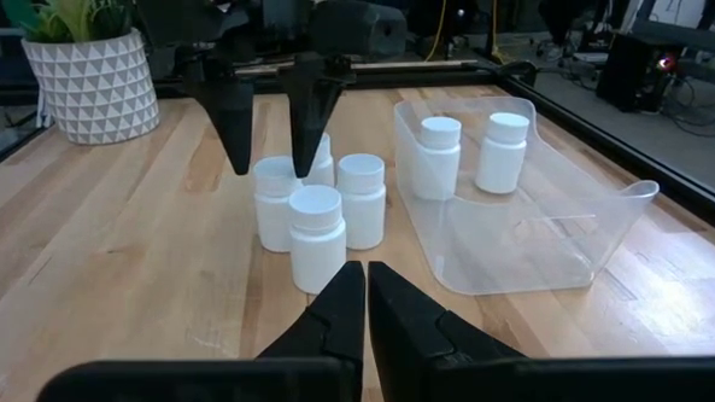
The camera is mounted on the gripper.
(1) Are you pointing at the cap @ [315, 201] closely enough that the miss is under 0.018 meters?
Solution: Nope.
(2) How far to go forward till I'm level with the cap @ [315, 201], in meters? Roughly is fine. Tell me briefly.
Solution: The cap @ [315, 201]: 0.15 meters.
(3) How far the fingers are from the outer bottle @ [359, 167], in meters? Roughly is fine. Tell me briefly.
Solution: The outer bottle @ [359, 167] is 0.20 meters away.
